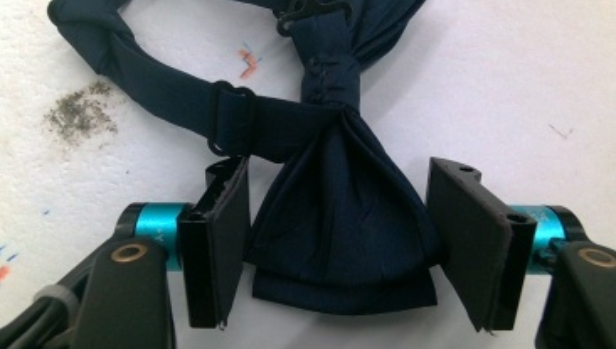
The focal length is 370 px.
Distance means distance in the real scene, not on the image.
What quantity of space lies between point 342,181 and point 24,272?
0.319ft

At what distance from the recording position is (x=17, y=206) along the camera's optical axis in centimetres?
11.0

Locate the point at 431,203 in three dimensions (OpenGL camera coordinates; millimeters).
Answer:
(31, -7, -94)

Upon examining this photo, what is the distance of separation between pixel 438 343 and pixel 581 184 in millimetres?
67

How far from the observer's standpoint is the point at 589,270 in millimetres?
61

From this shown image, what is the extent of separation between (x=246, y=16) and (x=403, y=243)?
9.4cm

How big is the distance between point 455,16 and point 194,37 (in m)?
0.092

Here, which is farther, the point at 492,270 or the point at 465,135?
the point at 465,135

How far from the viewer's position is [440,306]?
106mm

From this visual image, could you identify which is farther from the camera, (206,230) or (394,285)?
(394,285)

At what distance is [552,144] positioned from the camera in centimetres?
11.8

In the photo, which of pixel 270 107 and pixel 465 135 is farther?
pixel 465 135

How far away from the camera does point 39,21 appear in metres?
0.125

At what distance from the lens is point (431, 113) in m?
0.119

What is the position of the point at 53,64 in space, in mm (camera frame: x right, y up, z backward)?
(-87, 37, -121)

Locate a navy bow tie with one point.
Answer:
[342,218]

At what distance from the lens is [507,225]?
2.60 inches

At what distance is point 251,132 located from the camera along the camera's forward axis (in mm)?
92
